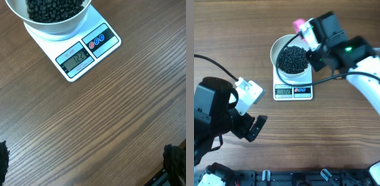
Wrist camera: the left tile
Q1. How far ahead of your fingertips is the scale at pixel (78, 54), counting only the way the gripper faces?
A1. 29.5 cm

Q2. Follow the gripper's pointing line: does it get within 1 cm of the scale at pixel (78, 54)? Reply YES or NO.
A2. NO

